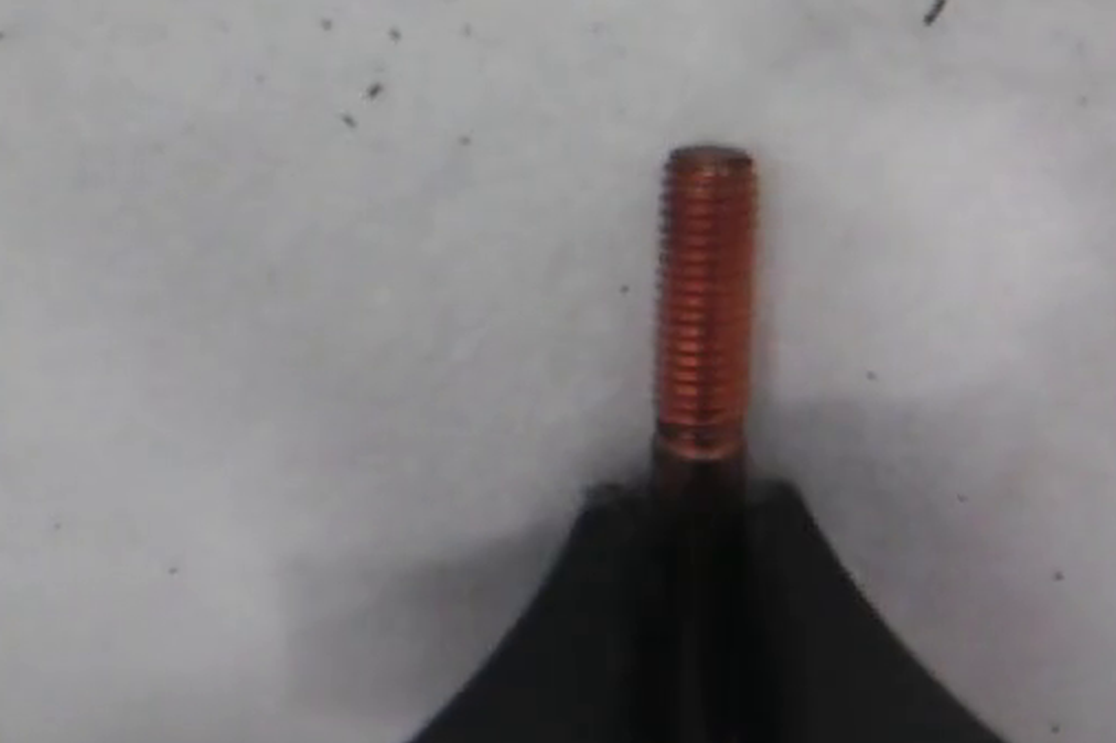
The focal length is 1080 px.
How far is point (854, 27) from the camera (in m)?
0.105
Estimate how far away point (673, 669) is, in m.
0.109
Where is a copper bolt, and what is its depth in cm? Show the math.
Location: (709, 184)
Endpoints: (699, 459), (712, 146)
Span in the image = sqrt((712 - 699)**2 + (459 - 146)**2) = 313 px
Physical span ~ 3.1 cm
Distance = focal length * physical span / span in the image = 1080 * 3.1 / 313 = 10.7 cm
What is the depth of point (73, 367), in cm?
11.8
